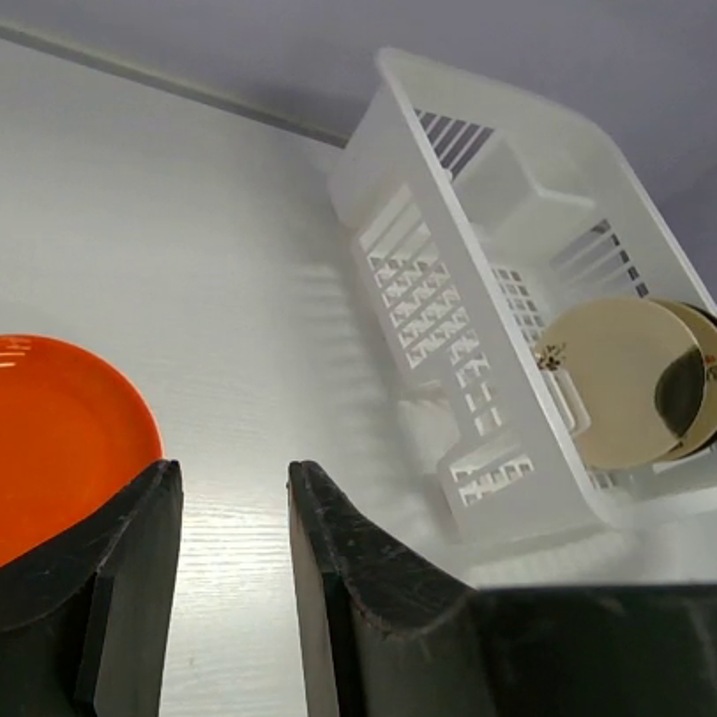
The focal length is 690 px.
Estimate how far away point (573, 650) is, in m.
0.032
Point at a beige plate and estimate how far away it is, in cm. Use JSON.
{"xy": [629, 352], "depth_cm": 58.6}
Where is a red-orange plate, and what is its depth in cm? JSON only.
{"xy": [9, 438], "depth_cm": 39.1}
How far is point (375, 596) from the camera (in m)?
0.074
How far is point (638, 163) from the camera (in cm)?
85.9
